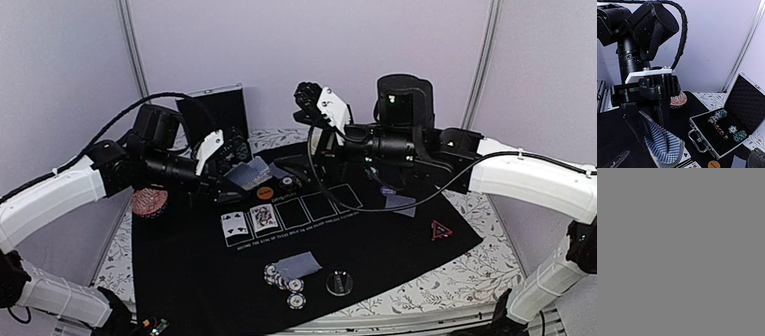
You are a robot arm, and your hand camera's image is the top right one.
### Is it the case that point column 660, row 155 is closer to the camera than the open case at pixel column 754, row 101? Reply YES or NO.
YES.

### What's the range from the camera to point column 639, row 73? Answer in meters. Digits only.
0.161

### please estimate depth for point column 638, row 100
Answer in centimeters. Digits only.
19.1

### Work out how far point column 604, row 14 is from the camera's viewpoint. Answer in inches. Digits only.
7.8

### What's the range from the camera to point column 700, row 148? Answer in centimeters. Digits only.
47.4

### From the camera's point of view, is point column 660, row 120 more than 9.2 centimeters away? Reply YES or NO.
YES.

